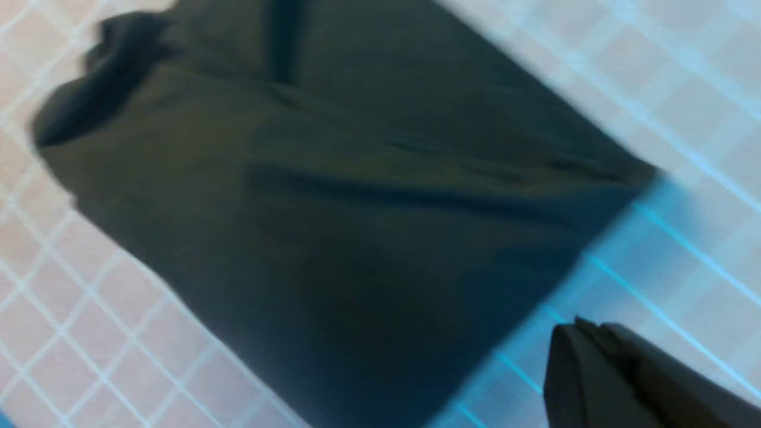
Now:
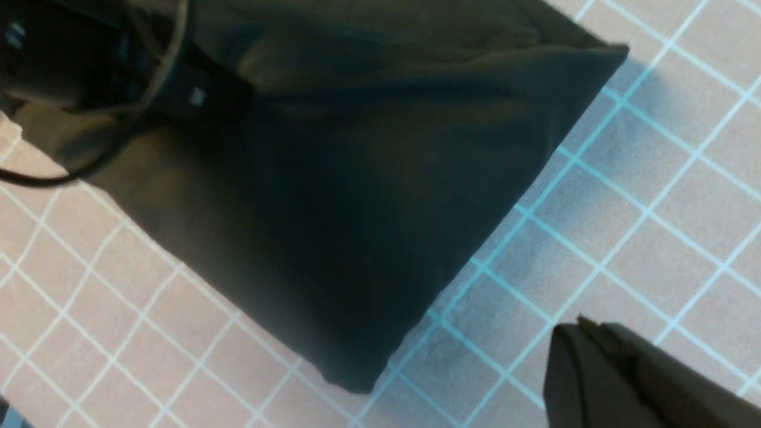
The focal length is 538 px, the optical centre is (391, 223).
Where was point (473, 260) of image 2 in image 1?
[496, 353]
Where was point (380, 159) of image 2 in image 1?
[415, 253]
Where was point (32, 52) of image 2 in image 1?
moved
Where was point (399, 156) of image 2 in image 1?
[433, 253]
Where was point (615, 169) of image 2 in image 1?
[639, 277]
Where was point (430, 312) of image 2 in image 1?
[454, 399]
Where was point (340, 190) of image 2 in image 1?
[376, 280]
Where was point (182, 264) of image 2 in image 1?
[219, 333]
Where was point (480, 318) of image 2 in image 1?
[501, 409]
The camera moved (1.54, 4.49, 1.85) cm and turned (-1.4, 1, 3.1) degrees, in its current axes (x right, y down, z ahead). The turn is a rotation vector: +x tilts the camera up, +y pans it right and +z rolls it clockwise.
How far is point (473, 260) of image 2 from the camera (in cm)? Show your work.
In image 1: (496, 353)
Lens distortion: small
Without the rotation = (496, 353) rotated by (1.4, -1, -3.1) degrees = (492, 333)
Shift in y = 333 - 260 = 73 px
Pixels from centre = 333 - 223 = 110 px
Depth = (focal length * move down - pixels from centre * move ahead) / shift = (538 * 4.49 - 110 * 1.85) / 73 = (2415.62 - 203.5) / 73 = 2212.12 / 73 = 30.3 cm
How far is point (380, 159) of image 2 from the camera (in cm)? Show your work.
In image 1: (415, 253)
Lens distortion: small
Without the rotation = (415, 253) rotated by (1.4, -1, -3.1) degrees = (407, 239)
Shift in y = 239 - 159 = 80 px
Pixels from centre = 239 - 223 = 16 px
Depth = (focal length * move down - pixels from centre * move ahead) / shift = (538 * 4.49 - 16 * 1.85) / 80 = (2415.62 - 29.6) / 80 = 2386.02 / 80 = 29.8 cm
